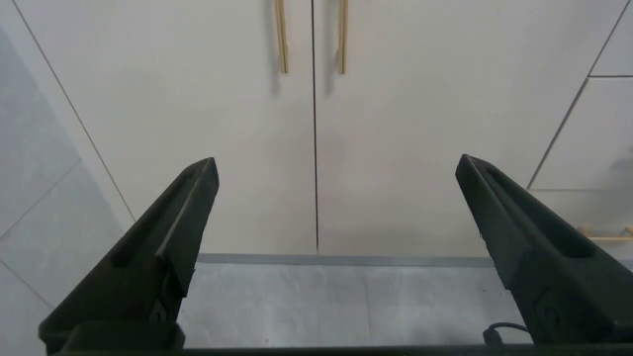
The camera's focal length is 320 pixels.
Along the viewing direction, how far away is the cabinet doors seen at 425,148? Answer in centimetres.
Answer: 57.7 centimetres.
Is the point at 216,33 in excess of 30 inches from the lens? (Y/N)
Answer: N.
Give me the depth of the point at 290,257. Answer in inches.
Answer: 33.7 inches.
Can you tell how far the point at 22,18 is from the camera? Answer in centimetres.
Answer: 44.7 centimetres.
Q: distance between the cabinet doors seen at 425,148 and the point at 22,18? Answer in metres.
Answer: 0.646 metres.
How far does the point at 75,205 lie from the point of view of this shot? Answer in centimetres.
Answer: 58.9 centimetres.
